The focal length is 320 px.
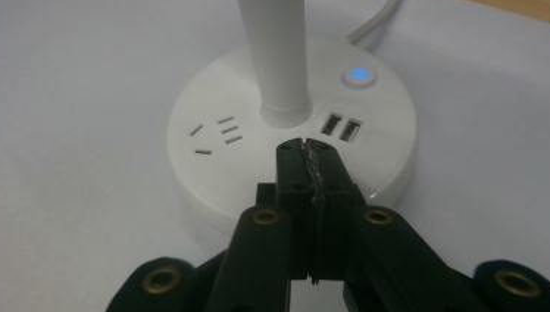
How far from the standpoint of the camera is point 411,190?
0.499 ft

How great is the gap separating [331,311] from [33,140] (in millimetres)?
201

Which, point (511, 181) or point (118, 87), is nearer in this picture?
point (511, 181)

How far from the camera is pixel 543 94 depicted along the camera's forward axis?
0.177m

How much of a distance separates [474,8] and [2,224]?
326 mm

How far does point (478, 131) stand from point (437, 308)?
149 mm

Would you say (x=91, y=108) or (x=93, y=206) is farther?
(x=91, y=108)

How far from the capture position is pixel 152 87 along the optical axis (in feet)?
0.702

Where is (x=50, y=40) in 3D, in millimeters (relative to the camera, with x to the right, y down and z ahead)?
(-189, -97, 263)

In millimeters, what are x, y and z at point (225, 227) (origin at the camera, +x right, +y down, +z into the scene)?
(-20, 29, 129)

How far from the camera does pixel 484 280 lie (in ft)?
0.185

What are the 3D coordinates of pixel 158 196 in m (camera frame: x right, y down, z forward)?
(-0.060, 0.021, 0.165)

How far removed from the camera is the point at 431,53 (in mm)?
205

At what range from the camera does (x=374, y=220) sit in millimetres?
73

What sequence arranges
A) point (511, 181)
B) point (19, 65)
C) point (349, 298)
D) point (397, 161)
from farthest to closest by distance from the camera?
point (19, 65)
point (511, 181)
point (397, 161)
point (349, 298)

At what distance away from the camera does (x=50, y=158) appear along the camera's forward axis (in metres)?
0.187

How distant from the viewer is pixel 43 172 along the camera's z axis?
0.596ft

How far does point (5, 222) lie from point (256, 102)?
0.479ft

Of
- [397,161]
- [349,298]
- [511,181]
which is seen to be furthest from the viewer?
[511,181]

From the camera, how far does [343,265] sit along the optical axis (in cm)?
7.7

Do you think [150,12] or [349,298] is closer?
[349,298]

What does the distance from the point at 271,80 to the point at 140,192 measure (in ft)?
0.310

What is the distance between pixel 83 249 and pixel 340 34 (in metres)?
0.205
